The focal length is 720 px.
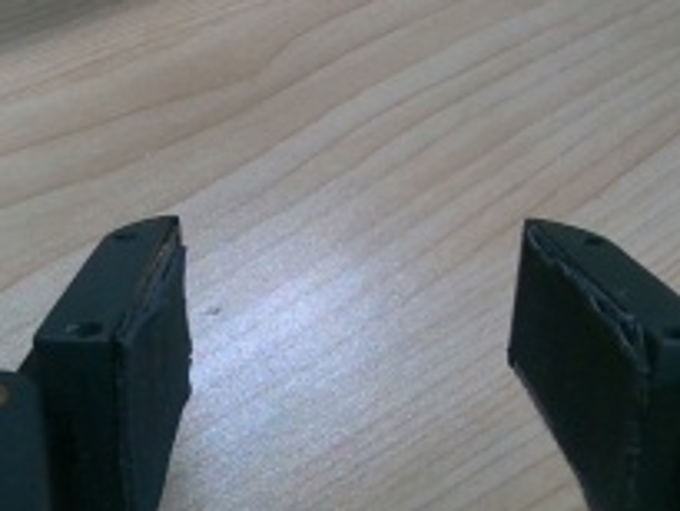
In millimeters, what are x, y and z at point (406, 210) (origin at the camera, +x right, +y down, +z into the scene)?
(15, -10, 162)

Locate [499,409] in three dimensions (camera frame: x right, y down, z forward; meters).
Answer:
(0.031, 0.031, 0.143)

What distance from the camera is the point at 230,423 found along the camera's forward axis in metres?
0.131

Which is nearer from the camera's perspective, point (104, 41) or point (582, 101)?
point (104, 41)

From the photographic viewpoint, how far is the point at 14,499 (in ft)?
0.194

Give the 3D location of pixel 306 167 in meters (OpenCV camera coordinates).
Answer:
(-0.008, -0.020, 0.163)

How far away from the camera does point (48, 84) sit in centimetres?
16.0

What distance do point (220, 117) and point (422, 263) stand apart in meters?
0.057

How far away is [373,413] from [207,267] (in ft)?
0.145

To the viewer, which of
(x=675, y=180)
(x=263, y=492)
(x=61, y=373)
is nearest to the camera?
(x=61, y=373)

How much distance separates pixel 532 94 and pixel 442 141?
31mm

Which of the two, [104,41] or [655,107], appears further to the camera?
[655,107]

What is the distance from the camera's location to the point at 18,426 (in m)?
0.068

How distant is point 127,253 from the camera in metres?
0.094

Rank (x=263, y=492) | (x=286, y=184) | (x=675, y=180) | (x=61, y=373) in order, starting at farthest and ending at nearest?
1. (x=675, y=180)
2. (x=286, y=184)
3. (x=263, y=492)
4. (x=61, y=373)

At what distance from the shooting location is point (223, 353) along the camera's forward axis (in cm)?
13.8

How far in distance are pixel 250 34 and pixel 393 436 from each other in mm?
104

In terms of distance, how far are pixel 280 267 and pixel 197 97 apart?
0.047m

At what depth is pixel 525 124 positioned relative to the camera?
18.3cm

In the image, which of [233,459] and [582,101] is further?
[582,101]

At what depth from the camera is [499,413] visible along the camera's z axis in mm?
143

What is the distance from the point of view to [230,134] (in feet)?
0.535

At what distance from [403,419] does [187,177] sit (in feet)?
0.224
